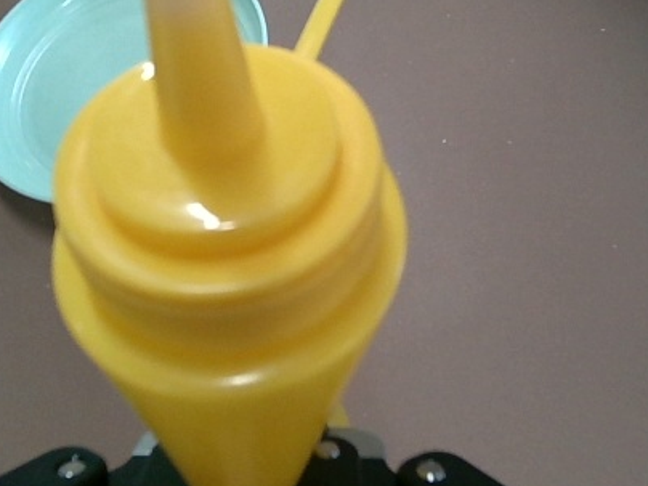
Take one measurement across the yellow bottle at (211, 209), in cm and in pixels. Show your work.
True size ≈ 4.2 cm
Edge pixels: (57, 169), (401, 260)
Size in pixels = sqrt((401 - 57)^2 + (260 - 169)^2) = 356 px
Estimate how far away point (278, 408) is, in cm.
7.3
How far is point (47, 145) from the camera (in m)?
0.397
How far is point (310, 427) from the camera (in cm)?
8.7
